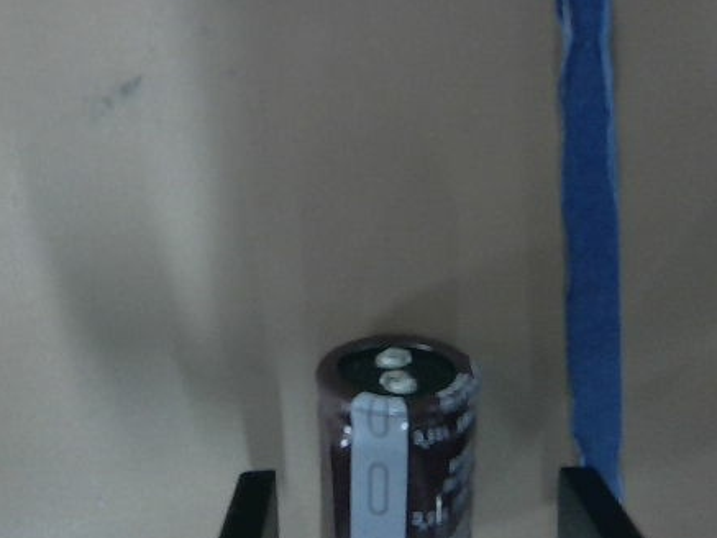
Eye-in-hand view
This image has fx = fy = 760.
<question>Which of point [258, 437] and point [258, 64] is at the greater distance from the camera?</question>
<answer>point [258, 437]</answer>
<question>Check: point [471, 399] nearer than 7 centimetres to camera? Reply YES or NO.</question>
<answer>NO</answer>
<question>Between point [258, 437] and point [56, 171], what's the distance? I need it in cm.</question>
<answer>6.9</answer>
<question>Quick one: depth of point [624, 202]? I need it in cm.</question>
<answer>14.6</answer>
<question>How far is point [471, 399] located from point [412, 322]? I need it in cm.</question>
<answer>2.4</answer>
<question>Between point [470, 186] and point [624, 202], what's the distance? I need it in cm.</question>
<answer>3.0</answer>
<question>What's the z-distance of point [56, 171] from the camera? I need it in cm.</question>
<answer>14.5</answer>
